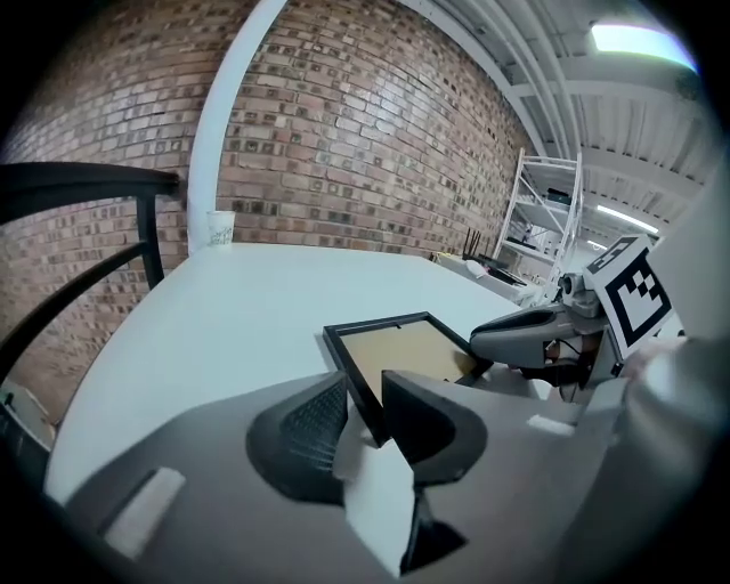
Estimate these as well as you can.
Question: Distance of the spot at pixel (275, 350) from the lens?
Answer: 147 mm

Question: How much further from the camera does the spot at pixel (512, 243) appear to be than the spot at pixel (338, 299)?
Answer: 1109 mm

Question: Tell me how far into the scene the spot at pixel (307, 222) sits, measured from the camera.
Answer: 718 mm

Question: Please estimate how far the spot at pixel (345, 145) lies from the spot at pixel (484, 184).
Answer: 1167 mm

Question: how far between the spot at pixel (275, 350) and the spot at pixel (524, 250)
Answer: 1999 mm

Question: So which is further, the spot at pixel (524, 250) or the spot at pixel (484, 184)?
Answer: The spot at pixel (524, 250)

